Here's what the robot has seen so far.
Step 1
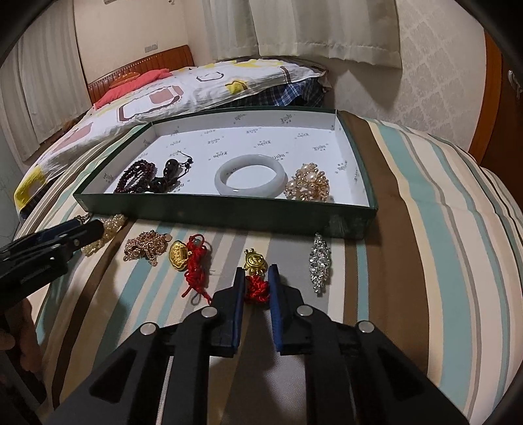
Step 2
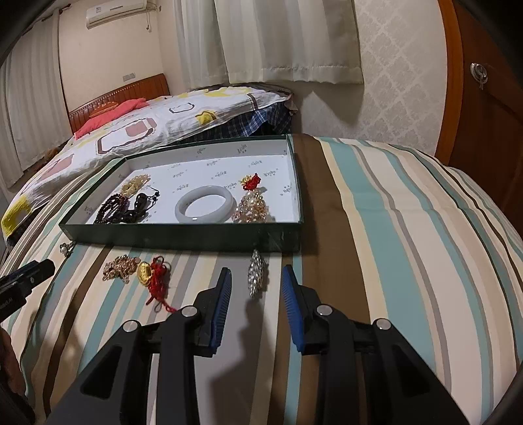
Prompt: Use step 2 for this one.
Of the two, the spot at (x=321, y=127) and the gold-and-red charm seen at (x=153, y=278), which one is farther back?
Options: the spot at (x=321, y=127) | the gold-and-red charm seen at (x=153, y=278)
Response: the spot at (x=321, y=127)

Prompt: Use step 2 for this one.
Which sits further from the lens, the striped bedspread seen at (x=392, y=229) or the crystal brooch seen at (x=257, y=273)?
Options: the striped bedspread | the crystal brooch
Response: the striped bedspread

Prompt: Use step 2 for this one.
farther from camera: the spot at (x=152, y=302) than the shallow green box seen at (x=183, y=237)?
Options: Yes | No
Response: No

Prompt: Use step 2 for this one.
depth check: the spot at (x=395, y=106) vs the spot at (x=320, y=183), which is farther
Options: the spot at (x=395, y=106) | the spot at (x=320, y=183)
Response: the spot at (x=395, y=106)

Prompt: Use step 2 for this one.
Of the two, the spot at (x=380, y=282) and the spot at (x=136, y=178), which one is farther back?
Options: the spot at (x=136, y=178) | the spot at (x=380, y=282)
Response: the spot at (x=136, y=178)

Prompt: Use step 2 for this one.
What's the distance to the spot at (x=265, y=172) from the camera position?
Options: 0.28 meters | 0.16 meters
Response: 0.28 meters

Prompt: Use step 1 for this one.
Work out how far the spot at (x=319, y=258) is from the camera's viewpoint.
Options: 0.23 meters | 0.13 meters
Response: 0.13 meters

